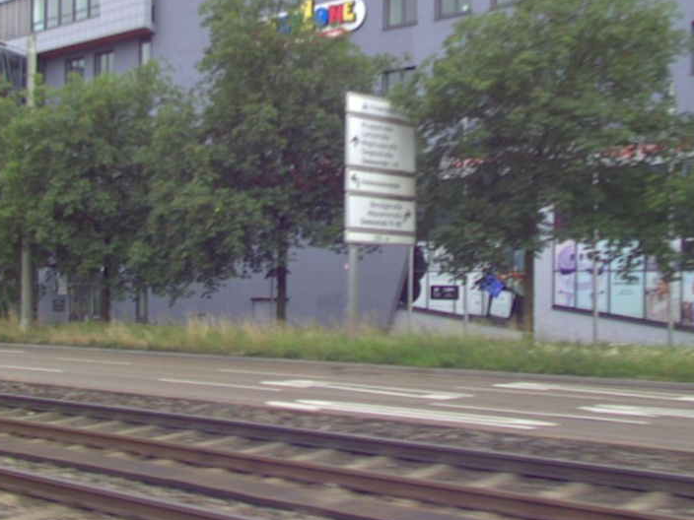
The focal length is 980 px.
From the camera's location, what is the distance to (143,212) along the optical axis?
3427cm

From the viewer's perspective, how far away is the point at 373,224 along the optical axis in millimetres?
25011

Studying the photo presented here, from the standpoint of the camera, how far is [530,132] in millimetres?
22650

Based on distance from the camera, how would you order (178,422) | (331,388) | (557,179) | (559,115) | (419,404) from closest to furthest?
(178,422)
(419,404)
(331,388)
(559,115)
(557,179)

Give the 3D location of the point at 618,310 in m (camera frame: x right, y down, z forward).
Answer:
(9.76, 1.77, 35.85)

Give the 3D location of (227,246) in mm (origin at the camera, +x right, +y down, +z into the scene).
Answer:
(-3345, -367, 27105)

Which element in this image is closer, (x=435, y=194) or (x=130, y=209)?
(x=435, y=194)

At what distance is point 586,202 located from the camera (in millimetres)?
23625

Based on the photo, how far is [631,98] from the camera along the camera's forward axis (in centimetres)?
2362

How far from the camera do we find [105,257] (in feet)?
108

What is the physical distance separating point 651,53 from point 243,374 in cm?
1229

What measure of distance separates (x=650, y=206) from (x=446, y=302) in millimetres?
17595

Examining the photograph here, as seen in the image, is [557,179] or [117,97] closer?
[557,179]

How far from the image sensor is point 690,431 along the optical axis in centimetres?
1110

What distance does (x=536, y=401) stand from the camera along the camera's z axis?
15.0 metres

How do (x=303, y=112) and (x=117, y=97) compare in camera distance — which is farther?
(x=117, y=97)

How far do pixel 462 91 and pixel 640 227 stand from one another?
6.72 meters

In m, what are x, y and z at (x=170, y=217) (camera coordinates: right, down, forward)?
(-5.20, -1.22, 28.66)

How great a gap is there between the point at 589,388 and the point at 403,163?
950 cm

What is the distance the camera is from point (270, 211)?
28.9m

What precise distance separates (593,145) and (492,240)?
342cm

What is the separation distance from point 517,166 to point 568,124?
82.9 inches

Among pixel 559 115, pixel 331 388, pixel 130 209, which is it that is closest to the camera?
pixel 331 388
